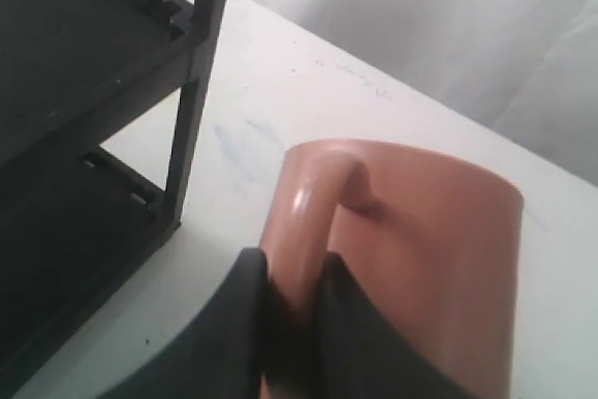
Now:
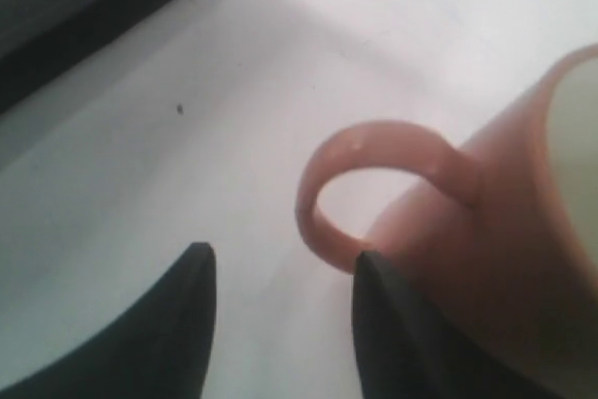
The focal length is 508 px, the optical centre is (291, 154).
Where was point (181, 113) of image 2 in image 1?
[148, 344]
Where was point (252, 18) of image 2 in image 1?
[193, 267]
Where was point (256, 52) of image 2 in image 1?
[195, 293]
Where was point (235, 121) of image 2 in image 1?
hidden
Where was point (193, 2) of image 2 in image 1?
[156, 261]
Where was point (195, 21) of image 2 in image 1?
[157, 276]
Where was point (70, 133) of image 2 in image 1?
[82, 370]
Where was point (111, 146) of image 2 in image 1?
[105, 376]
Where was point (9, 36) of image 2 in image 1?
[51, 323]
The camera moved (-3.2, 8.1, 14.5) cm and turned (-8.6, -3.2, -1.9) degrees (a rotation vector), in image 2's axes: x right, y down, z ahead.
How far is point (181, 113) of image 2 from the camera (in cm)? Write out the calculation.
Same point in image 1: (148, 344)
Lens distortion: small
Without the rotation = (148, 344) rotated by (8.6, 3.2, 1.9) degrees = (179, 255)
Parallax in y = 255 - 113 = 142 px
Pixels from centre = 255 - 154 = 101 px
Depth = (focal length * move down - pixels from centre * move ahead) / parallax = (508 * 8.1 - 101 * 14.5) / 142 = (4114.8 - 1464.5) / 142 = 2650.3 / 142 = 18.7 cm
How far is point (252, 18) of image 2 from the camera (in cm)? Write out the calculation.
Same point in image 1: (193, 267)
Lens distortion: small
Without the rotation = (193, 267) rotated by (8.6, 3.2, 1.9) degrees = (222, 186)
Parallax in y = 186 - 18 = 168 px
Pixels from centre = 186 - 154 = 32 px
Depth = (focal length * move down - pixels from centre * move ahead) / parallax = (508 * 8.1 - 32 * 14.5) / 168 = (4114.8 - 464) / 168 = 3650.8 / 168 = 21.7 cm
